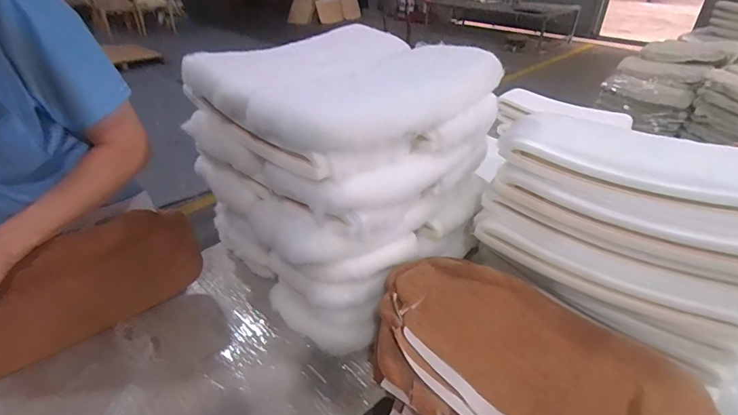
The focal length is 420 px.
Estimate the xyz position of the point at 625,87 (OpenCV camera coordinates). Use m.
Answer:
(1.442, -0.676, 2.353)

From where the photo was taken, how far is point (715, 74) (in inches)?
80.60

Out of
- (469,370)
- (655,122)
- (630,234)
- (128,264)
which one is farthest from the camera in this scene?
(655,122)

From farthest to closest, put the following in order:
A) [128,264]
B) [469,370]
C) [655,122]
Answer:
[655,122] > [128,264] > [469,370]

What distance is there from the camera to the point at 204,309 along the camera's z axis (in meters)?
0.896

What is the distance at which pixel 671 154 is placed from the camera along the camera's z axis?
67.9 centimetres

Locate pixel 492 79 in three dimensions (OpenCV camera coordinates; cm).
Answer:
(23.1, -23.9, 77.9)

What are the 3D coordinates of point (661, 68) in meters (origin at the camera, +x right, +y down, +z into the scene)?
(1.528, -0.728, 2.188)

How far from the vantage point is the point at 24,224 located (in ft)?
2.192

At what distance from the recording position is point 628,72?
2336 mm

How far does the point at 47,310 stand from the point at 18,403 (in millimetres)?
151

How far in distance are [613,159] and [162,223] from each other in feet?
2.735

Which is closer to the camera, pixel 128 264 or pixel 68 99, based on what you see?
pixel 68 99

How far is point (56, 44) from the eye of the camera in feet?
2.027

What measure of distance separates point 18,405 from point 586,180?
3.428ft

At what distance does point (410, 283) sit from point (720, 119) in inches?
84.71

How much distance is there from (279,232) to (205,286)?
0.346m

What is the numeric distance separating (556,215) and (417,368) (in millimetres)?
400

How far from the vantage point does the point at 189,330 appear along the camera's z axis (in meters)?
0.850

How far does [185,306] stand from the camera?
89.6cm

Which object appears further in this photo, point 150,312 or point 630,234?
point 150,312

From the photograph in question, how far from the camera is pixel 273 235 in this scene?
2.369 feet

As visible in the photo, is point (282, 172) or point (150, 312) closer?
point (282, 172)
